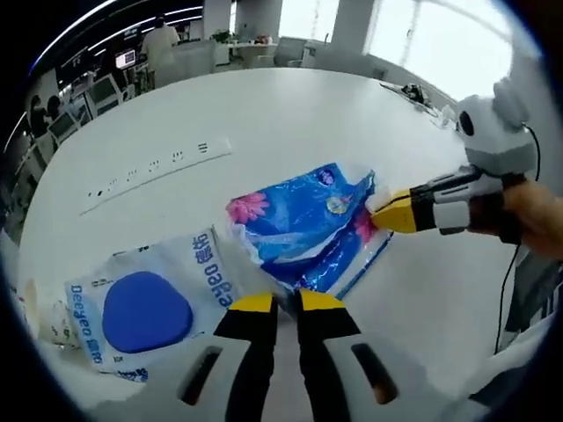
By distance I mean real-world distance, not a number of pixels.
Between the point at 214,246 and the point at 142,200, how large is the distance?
139 millimetres

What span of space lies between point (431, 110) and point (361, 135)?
3.342ft

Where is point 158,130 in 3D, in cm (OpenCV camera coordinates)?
(-26.1, -16.0, 28.6)

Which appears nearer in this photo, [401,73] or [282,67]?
[401,73]

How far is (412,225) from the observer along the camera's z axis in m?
0.132

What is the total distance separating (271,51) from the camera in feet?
7.044

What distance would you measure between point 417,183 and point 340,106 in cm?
28.5

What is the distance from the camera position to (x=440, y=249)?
0.193 metres

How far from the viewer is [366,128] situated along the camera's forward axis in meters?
0.359

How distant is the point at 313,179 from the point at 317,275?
91 mm

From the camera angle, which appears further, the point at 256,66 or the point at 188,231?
the point at 256,66

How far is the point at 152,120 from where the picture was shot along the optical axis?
0.313 m

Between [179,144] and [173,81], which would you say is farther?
[173,81]

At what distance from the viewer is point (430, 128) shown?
510 mm

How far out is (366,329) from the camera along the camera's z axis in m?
0.134

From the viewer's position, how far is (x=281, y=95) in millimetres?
421

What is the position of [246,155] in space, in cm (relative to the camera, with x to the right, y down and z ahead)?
(-5.8, -7.7, 25.3)
